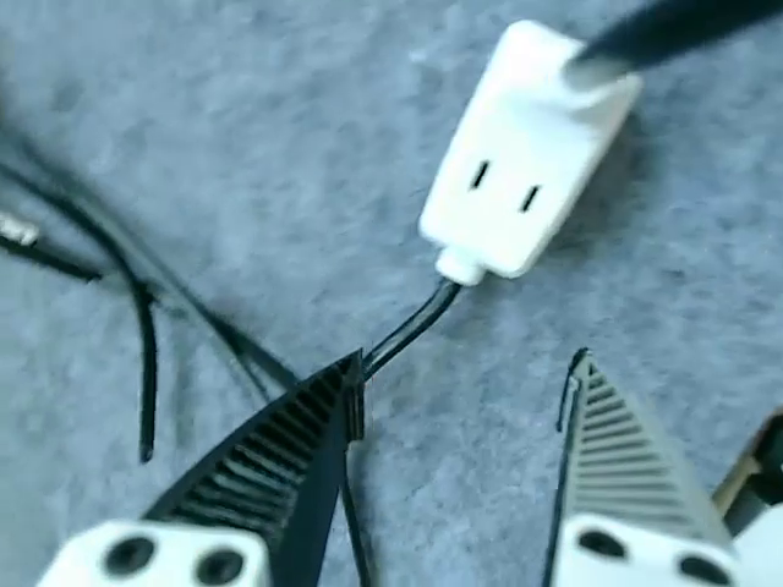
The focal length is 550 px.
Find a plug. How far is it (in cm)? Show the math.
Position in the image: (531, 140)
Opposite edges: (456, 129), (578, 194)
Size in the image = sqrt((578 - 456)**2 + (194 - 129)**2) = 138 px
Real size ~ 3.0 cm
Depth = focal length * real size / size in the image = 550 * 3.0 / 138 = 12.0 cm
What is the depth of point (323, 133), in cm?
14.7
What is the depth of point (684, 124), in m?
0.12
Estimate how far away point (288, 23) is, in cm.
14.1
